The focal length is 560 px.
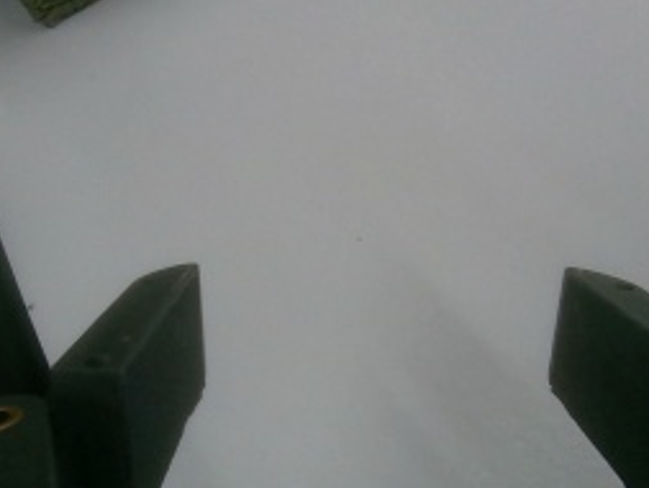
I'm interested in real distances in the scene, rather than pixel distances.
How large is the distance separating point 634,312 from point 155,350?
7.0 cm

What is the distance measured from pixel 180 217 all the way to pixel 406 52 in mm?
135

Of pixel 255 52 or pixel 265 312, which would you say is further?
pixel 255 52

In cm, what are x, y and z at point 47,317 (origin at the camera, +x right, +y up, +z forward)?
(-11.8, -3.1, 23.7)

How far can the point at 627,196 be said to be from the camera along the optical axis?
0.675ft

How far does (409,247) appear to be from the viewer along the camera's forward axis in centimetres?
21.5

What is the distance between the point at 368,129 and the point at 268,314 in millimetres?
97

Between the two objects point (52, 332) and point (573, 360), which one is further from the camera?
point (52, 332)

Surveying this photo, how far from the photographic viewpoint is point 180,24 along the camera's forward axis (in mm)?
331

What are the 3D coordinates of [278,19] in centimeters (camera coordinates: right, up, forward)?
(-2.5, 12.5, 31.4)

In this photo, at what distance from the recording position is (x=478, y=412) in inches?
6.92

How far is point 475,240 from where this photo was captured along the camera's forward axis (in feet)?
0.69

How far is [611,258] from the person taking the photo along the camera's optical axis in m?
0.19

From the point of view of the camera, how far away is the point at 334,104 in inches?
10.51

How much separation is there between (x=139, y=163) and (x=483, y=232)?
0.17 meters

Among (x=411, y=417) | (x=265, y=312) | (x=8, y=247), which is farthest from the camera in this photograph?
(x=8, y=247)

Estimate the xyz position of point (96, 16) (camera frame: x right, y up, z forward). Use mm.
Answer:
(-144, 144, 357)

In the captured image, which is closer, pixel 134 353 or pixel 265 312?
pixel 134 353

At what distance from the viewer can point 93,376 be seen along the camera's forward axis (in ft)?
0.22

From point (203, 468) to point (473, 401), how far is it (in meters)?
0.09

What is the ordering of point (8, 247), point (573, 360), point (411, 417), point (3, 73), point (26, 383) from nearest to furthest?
point (573, 360) < point (411, 417) < point (8, 247) < point (26, 383) < point (3, 73)

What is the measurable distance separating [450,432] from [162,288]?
0.12 metres

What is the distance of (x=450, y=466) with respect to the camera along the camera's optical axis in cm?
16.9
